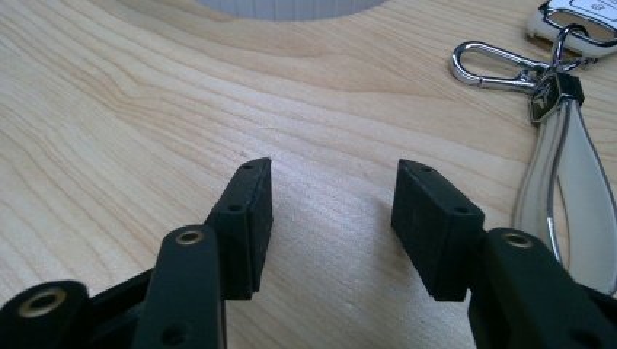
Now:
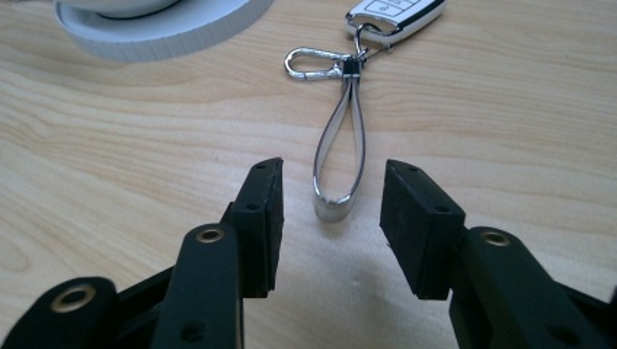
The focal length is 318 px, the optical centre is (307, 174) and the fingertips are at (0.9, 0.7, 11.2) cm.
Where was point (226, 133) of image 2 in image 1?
[375, 138]
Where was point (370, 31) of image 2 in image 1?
[576, 35]
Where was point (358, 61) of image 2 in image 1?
[576, 78]
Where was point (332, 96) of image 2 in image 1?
[516, 115]
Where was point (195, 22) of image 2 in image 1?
out of view
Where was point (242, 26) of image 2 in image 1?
out of view
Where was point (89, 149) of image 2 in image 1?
[190, 124]
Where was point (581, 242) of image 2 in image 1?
out of view
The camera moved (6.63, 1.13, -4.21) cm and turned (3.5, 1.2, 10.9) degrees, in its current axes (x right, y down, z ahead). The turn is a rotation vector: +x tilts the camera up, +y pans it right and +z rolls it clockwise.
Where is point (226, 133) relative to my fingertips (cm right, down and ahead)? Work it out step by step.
Same point in image 1: (375, 138)
Lens distortion: small
Corrected for the turn = (375, 138) rotated by (-3.5, -1.2, -10.9) degrees = (362, 146)
Disparity in x = 362 - 226 = 136 px
Pixels from centre = 362 - 307 = 55 px
Depth = (focal length * move right - pixels from centre * move ahead) / disparity = (318 * 6.63 - 55 * (-4.21)) / 136 = (2108.34 - (-231.55)) / 136 = 2339.89 / 136 = 17.2 cm
Right of the camera = (x - centre x) * depth / focal length = (226 - 307) * 17.2 / 318 = -4.4 cm
Down from the camera = (y - centre y) * depth / focal length = (133 - 174) * 17.2 / 318 = -2.2 cm
Offset = (right, down, depth) - fingertips = (-4.4, -2.2, 17.2) - (0.9, 0.7, 11.2) = (-5.3, -2.9, 6.0) cm
Between the fingers? no
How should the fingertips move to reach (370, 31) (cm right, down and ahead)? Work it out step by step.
Same point in image 1: (576, 35)
Lens distortion: small
Corrected for the turn = (576, 35) rotated by (-3.5, -1.2, -10.9) degrees = (530, 14)
Disparity in x = 530 - 370 = 160 px
Pixels from centre = 530 - 307 = 223 px
Depth = (focal length * move right - pixels from centre * move ahead) / disparity = (318 * 6.63 - 223 * (-4.21)) / 160 = (2108.34 - (-938.83)) / 160 = 3047.17 / 160 = 19.0 cm
Right of the camera = (x - centre x) * depth / focal length = (370 - 307) * 19.0 / 318 = 3.8 cm
Down from the camera = (y - centre y) * depth / focal length = (31 - 174) * 19.0 / 318 = -8.5 cm
Offset = (right, down, depth) - fingertips = (3.8, -8.5, 19.0) - (0.9, 0.7, 11.2) = (2.9, -9.2, 7.8) cm
Between the fingers? no
